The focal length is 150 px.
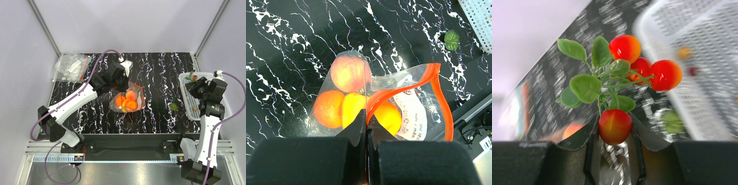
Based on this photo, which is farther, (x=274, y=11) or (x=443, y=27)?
(x=443, y=27)

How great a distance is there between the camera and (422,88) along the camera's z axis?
1.341 feet

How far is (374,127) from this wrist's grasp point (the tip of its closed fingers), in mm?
53

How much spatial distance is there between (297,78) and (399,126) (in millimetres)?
254

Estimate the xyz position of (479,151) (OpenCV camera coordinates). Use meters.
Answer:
(0.331, 0.174, 0.448)

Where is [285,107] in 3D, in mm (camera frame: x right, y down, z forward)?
(-194, 30, 345)

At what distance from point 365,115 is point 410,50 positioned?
1.068 ft

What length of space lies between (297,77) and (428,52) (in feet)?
1.12

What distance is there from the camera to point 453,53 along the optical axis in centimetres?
42.3

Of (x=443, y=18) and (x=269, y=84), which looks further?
(x=443, y=18)

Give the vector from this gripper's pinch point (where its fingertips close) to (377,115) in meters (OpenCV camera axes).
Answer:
(0.015, 0.014, 0.090)

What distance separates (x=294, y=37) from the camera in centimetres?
34.3

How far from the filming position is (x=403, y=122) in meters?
0.26

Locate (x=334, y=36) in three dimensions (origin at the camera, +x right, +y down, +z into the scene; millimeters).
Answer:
(-84, -139, 360)

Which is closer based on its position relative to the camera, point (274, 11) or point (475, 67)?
point (274, 11)

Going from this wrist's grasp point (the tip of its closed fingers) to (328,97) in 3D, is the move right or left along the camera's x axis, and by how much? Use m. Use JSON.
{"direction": "left", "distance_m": 0.084}

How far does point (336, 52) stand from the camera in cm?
36.2

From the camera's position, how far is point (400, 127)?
10.36 inches

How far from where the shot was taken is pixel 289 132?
34.8 centimetres

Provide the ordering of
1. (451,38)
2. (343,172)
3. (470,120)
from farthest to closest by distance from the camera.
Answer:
1. (470,120)
2. (451,38)
3. (343,172)

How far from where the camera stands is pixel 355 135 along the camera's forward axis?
0.08m

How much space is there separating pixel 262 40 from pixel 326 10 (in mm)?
159

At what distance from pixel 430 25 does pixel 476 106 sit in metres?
0.28

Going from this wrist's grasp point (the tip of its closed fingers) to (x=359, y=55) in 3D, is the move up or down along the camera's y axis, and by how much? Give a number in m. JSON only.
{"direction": "up", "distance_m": 0.115}

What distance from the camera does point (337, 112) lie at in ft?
0.99

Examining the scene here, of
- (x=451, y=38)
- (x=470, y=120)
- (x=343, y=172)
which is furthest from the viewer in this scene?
(x=470, y=120)

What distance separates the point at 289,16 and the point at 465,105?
1.716ft
